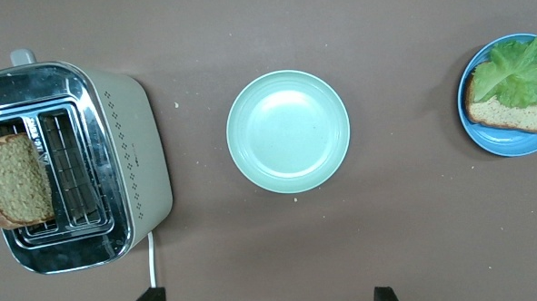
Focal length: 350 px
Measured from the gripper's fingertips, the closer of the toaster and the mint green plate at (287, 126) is the toaster.
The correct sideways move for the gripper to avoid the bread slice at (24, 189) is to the right.
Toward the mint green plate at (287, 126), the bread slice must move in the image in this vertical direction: up.
